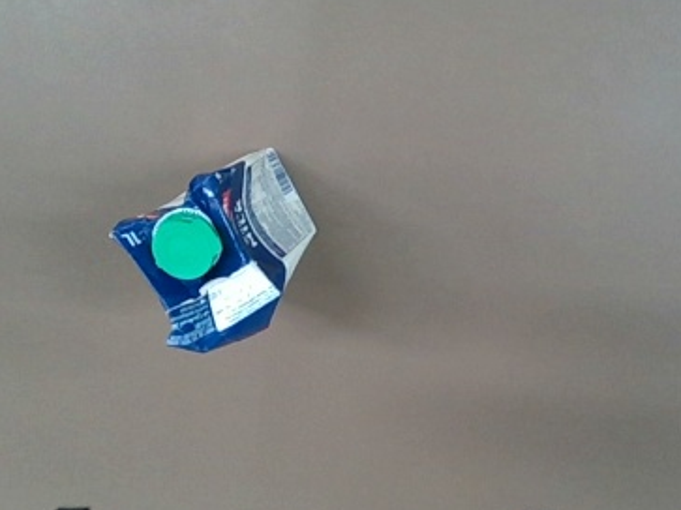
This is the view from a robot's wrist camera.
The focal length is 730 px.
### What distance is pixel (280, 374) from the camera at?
That's 0.565 metres.

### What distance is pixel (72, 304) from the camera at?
That's 0.562 metres.

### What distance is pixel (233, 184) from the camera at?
That's 0.391 metres.

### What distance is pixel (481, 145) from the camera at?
That's 0.525 metres.

